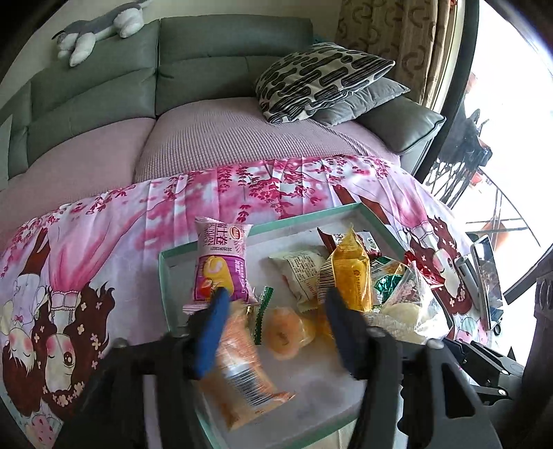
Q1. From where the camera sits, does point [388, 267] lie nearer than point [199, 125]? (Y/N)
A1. Y

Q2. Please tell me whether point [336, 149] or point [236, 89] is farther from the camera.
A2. point [236, 89]

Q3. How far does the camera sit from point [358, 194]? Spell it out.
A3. thirty-seven centimetres

